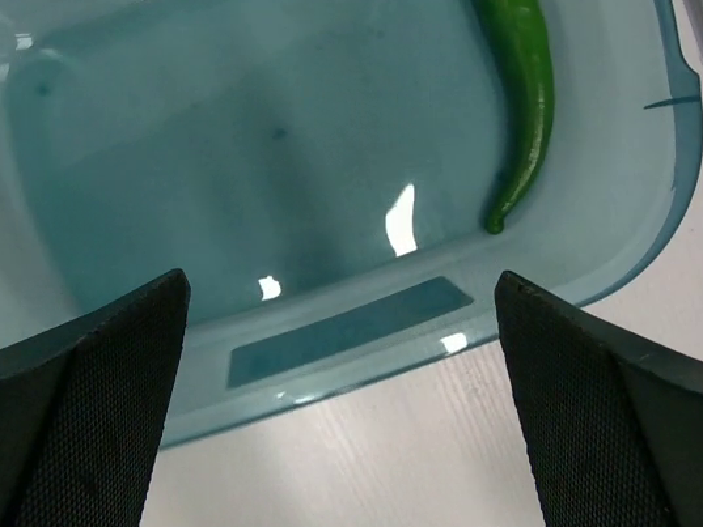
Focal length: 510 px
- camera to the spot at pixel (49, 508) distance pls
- 8.2 cm
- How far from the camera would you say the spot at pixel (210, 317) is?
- 30.5 cm
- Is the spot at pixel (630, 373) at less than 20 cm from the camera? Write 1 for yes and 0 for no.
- 1
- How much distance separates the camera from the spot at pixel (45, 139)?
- 28.7 cm
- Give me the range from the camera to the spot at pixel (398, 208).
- 31.0 cm
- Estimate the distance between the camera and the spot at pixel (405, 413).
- 31.9 cm
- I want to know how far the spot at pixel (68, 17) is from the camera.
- 28.1 cm
